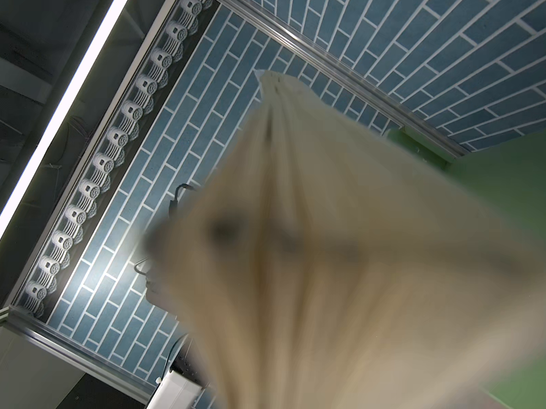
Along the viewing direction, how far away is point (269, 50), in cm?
It's 66.9 centimetres away.
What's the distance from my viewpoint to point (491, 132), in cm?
Looks like 55.6 centimetres.
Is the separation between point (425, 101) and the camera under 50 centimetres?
No
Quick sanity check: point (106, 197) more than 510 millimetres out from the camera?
Yes
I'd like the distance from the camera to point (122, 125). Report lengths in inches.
25.7 inches.
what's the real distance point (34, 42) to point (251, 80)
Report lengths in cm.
Around 219.1 centimetres, point to point.
